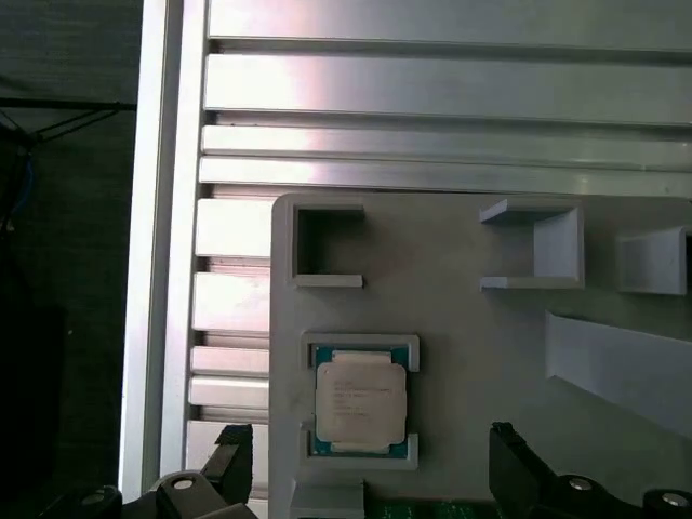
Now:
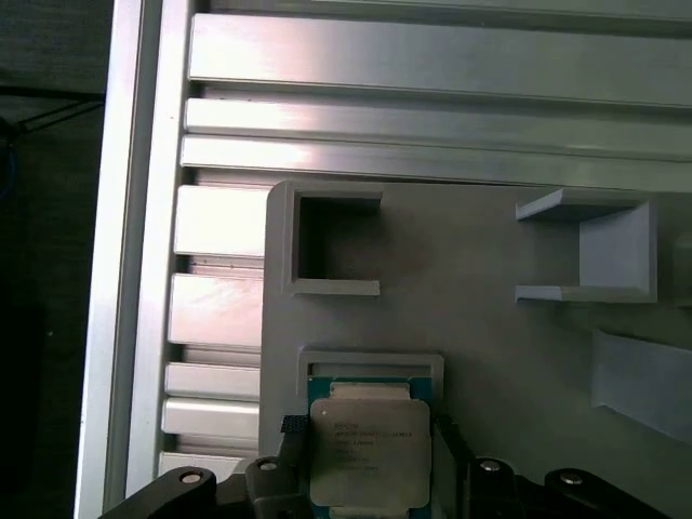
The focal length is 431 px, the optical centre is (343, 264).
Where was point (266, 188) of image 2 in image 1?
[271, 200]
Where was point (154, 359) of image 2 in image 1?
[181, 344]
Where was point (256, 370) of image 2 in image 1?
[266, 351]
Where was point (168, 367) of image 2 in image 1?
[193, 350]
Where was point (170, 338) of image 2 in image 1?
[194, 326]
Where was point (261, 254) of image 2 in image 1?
[268, 255]
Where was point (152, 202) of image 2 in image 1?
[177, 213]
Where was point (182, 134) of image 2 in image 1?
[200, 156]
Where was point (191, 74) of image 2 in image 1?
[207, 105]
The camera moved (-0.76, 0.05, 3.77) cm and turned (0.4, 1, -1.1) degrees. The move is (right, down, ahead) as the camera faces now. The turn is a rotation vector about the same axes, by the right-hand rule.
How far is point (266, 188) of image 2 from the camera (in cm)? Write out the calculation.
Match in image 1: (271, 200)
Lens distortion: small
Without the rotation = (271, 200) rotated by (-0.4, -1, 1.1) degrees = (265, 201)
Disparity in y = 201 - 188 = 13 px
Pixels from centre = 201 - 264 = -63 px
Depth = (focal length * move down - pixels from centre * move ahead) / disparity = (431 * 0.05 - (-63) * 3.77) / 13 = (21.55 - (-237.51)) / 13 = 259.06 / 13 = 19.9 cm
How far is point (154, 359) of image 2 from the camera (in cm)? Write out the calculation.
Match in image 1: (181, 344)
Lens distortion: small
Without the rotation = (181, 344) rotated by (-0.4, -1, 1.1) degrees = (171, 344)
Disparity in x = 171 - 154 = 17 px
Pixels from centre = 171 - 343 = -172 px
Depth = (focal length * move right - pixels from centre * move ahead) / disparity = (431 * (-0.76) - (-172) * 3.77) / 17 = (-327.56 - (-648.44)) / 17 = 320.88 / 17 = 18.9 cm
